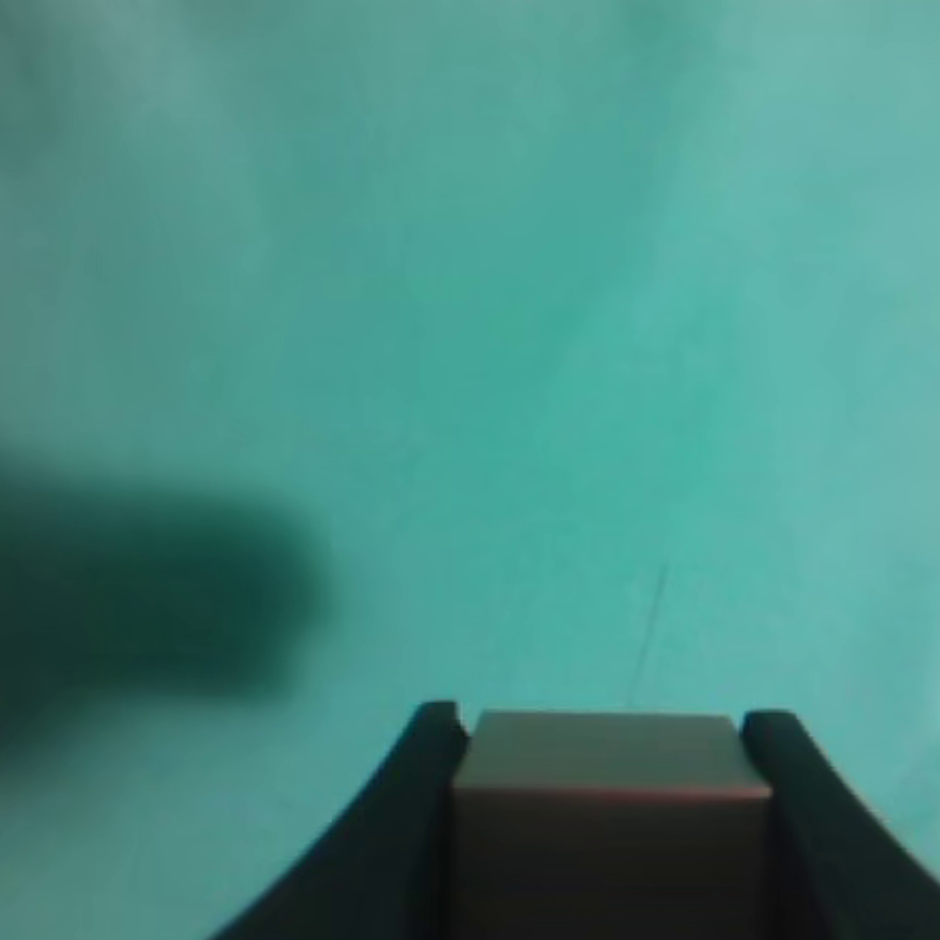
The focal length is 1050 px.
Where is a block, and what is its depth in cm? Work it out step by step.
Pixel: (609, 829)
Endpoints: (453, 869), (763, 875)
Apparent size = √((763 − 453)² + (875 − 869)²) = 310 px
True size ≈ 2.7 cm
Depth = focal length × true size / apparent size = 1050 × 2.7 / 310 = 9.1 cm
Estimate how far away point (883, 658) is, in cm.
19.6
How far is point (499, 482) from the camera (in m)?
0.197
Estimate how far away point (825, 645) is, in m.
0.196
